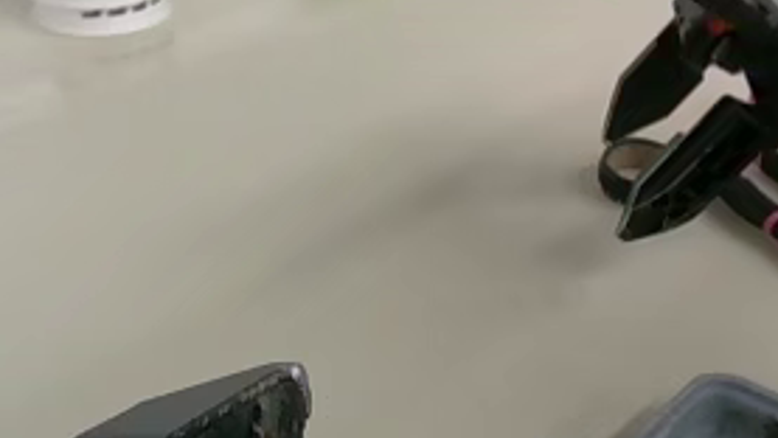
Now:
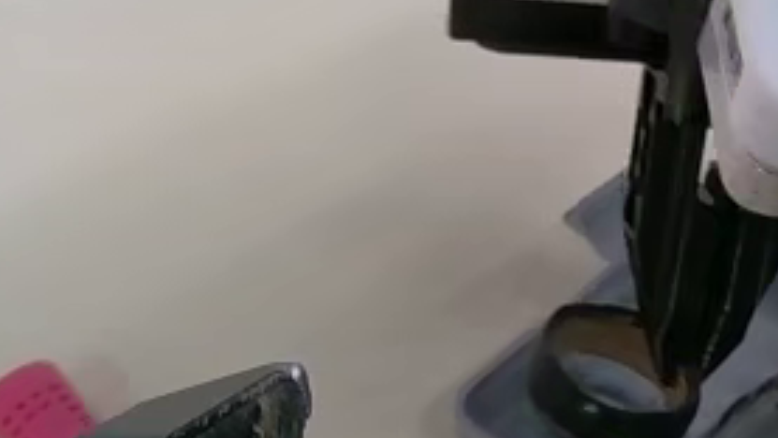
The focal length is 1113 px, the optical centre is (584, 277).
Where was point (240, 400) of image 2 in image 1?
on the gripper
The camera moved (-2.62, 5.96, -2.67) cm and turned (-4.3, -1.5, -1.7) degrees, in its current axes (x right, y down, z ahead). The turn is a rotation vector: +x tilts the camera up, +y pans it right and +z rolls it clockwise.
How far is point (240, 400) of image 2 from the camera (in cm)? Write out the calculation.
In image 1: it moves with the camera, so can't triangulate
Depth by eye ≈ 8.7 cm
